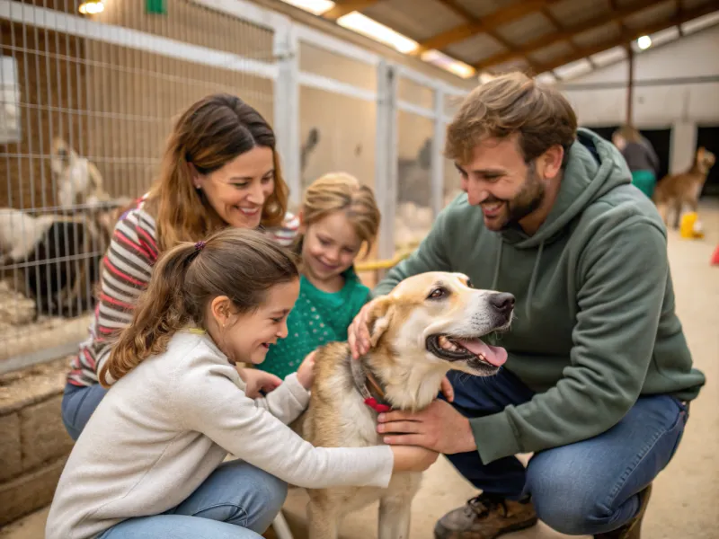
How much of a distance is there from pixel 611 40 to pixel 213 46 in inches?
541

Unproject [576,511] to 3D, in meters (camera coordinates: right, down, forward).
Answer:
(0.63, 0.71, 1.71)

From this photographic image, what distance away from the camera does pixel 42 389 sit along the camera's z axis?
236cm

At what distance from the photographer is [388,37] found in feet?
30.4

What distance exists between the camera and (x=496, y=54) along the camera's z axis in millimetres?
12266

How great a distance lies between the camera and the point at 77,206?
268 centimetres

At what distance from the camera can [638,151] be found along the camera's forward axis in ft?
33.8

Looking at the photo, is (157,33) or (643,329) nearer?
(643,329)

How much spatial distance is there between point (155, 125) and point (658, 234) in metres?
2.38

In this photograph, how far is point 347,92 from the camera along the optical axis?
4918 millimetres

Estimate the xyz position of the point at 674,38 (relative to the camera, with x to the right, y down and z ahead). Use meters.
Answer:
(8.43, -6.20, 15.69)

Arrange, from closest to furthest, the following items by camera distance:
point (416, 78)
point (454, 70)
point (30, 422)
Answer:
point (30, 422) < point (416, 78) < point (454, 70)

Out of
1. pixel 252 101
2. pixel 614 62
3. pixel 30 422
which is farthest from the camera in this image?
pixel 614 62

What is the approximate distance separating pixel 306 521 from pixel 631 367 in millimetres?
1331

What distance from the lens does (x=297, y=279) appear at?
160cm

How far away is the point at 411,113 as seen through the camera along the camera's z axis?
5.96 m

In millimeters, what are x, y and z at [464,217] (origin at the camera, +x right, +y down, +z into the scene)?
(425, -210, 2381)

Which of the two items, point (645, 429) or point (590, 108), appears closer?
point (645, 429)

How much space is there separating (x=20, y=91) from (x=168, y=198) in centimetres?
103

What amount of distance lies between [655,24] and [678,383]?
14.8 metres

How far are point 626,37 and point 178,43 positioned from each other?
14.4 metres

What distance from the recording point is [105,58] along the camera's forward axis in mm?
2711

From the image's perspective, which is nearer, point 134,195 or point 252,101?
point 134,195
